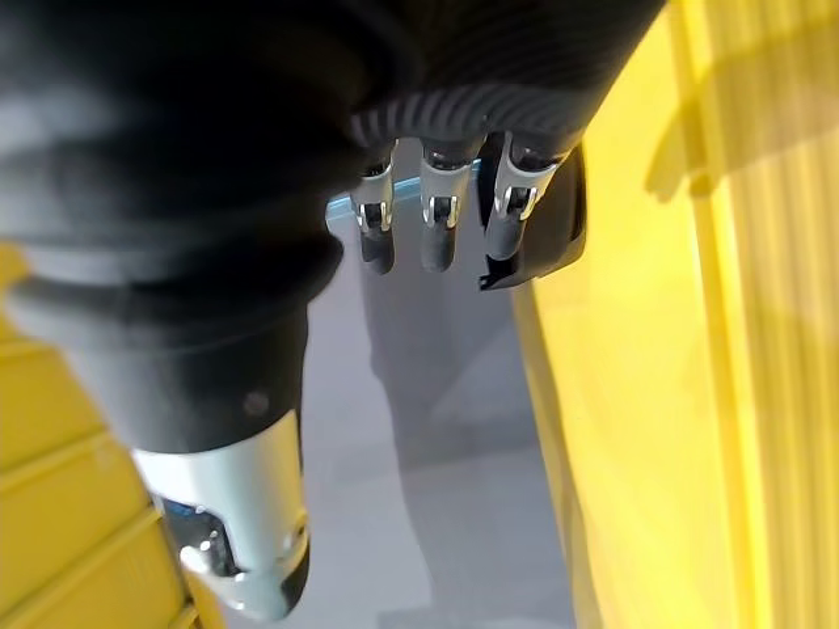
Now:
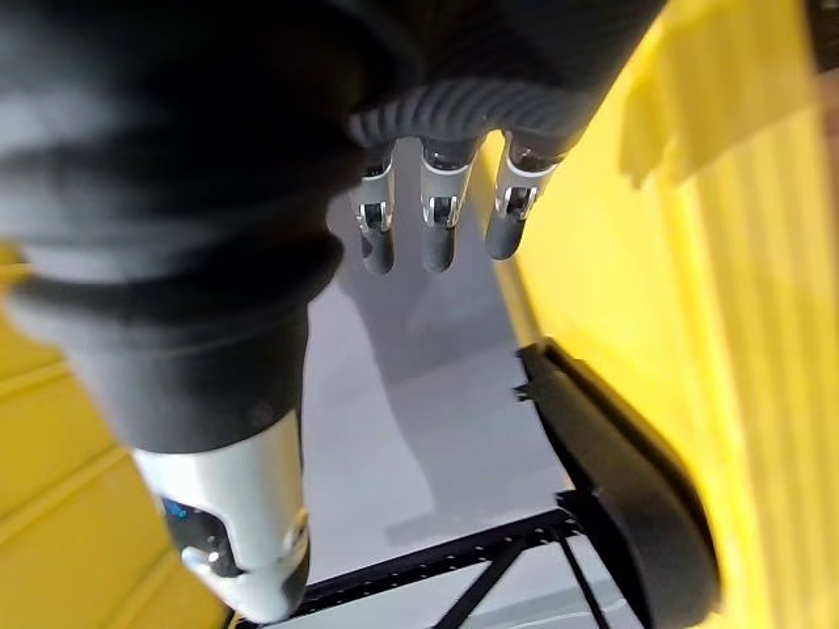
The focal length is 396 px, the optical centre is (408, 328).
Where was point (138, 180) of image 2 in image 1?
on the gripper
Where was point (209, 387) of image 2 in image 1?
on the gripper
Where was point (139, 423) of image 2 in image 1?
on the gripper
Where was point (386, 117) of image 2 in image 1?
on the gripper
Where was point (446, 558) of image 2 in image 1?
out of view
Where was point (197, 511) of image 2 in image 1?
on the gripper
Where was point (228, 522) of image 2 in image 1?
on the gripper
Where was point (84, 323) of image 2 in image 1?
on the gripper
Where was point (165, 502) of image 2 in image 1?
on the gripper
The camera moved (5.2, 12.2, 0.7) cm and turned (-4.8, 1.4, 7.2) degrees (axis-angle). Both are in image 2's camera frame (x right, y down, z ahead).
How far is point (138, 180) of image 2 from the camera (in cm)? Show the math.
In image 1: it moves with the camera, so can't triangulate
Depth by eye ≈ 4.8 cm
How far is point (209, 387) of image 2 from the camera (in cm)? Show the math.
In image 1: it moves with the camera, so can't triangulate
Depth by eye ≈ 6.7 cm
